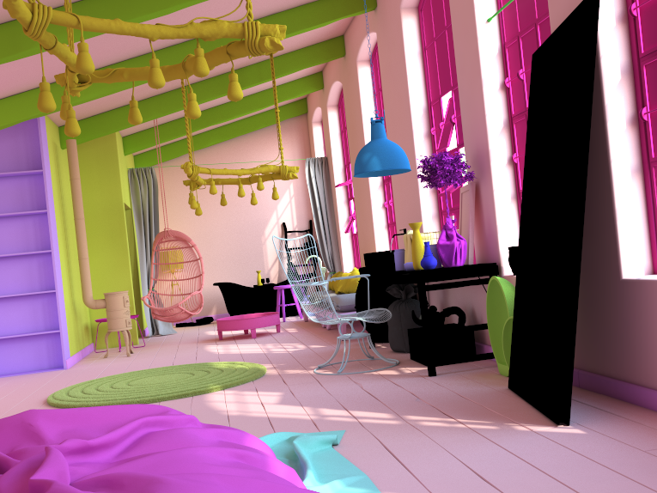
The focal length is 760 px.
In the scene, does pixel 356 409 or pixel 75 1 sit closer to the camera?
pixel 356 409

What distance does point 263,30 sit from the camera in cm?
469

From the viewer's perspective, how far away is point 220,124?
14.5 metres

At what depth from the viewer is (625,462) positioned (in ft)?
10.4

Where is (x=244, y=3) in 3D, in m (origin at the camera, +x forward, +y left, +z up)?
(8.01, 0.87, 2.52)

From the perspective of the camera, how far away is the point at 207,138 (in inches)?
575

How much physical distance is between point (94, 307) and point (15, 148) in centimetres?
216

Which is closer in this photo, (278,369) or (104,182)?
(278,369)

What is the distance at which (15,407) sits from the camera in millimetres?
6557

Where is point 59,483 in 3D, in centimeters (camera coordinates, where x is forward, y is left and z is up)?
(209, 73, -64)

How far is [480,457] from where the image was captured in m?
3.49

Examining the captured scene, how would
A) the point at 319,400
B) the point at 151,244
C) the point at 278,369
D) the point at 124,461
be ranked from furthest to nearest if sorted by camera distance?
the point at 151,244
the point at 278,369
the point at 319,400
the point at 124,461

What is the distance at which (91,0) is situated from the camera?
21.1 feet

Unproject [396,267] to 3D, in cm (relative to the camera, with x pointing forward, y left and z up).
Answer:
(704, -63, -20)

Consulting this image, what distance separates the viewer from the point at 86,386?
7.01m

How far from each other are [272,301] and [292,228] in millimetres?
1943

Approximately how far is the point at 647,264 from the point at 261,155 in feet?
37.0

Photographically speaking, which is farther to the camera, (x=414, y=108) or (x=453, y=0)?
(x=414, y=108)

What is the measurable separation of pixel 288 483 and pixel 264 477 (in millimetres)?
107

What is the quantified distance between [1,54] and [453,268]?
4021 millimetres

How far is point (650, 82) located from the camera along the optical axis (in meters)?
4.13

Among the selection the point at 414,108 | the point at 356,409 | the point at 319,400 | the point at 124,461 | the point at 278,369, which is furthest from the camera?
the point at 414,108

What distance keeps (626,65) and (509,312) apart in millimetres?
1857
